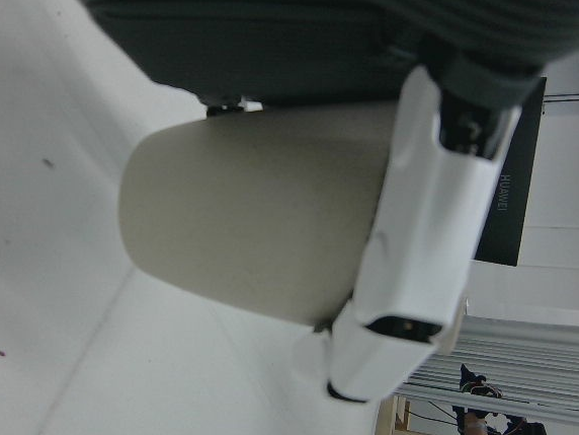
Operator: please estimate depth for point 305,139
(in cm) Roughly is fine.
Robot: approx. 11 cm
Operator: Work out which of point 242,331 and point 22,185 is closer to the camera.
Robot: point 22,185
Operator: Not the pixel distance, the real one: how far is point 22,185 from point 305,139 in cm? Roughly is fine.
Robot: approx. 18 cm
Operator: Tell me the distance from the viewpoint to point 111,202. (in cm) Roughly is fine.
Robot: approx. 29 cm
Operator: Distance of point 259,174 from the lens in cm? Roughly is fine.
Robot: approx. 12 cm
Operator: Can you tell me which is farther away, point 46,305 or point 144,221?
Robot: point 46,305
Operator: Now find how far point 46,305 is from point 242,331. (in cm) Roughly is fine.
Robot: approx. 24 cm
